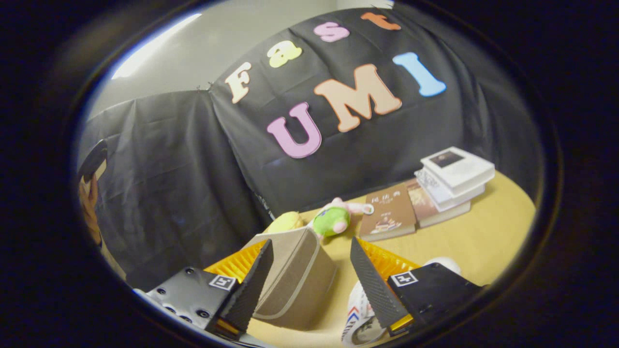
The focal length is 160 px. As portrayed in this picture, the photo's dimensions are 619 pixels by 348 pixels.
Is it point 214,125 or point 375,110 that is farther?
point 214,125

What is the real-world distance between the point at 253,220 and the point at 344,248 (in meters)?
0.719

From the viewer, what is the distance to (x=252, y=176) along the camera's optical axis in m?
1.026

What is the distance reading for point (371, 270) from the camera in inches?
3.28

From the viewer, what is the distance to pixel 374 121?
67.3 cm

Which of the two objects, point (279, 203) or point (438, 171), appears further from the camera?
point (279, 203)

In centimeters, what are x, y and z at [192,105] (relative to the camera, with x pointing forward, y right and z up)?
(79.9, -91.6, 64.8)

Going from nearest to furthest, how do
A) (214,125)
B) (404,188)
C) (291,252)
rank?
(291,252)
(404,188)
(214,125)

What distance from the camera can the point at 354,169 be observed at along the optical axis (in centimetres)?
81.6

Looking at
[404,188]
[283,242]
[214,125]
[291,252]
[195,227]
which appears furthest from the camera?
[214,125]

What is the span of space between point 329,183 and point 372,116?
0.482 meters

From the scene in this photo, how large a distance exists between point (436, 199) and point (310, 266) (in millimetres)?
364

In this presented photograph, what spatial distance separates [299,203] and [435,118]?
96.8 cm

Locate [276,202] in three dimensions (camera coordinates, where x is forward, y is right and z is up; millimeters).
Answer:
(1060, -254, -177)

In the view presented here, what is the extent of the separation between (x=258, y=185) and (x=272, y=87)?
2.430ft

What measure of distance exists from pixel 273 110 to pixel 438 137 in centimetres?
91.4

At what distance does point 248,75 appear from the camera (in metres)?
0.782

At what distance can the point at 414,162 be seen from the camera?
0.667 metres

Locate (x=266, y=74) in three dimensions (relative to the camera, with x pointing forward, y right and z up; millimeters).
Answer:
(745, -292, 759)

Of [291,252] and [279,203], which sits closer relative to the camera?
[291,252]

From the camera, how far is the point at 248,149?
0.987m

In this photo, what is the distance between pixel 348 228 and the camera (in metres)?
0.526

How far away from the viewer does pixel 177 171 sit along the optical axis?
25.39 inches
